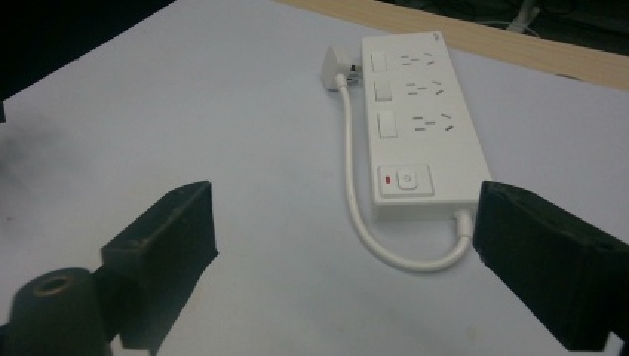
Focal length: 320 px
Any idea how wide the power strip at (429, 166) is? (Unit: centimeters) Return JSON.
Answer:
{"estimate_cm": 8.4}
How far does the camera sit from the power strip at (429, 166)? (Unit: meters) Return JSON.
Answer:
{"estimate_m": 0.242}
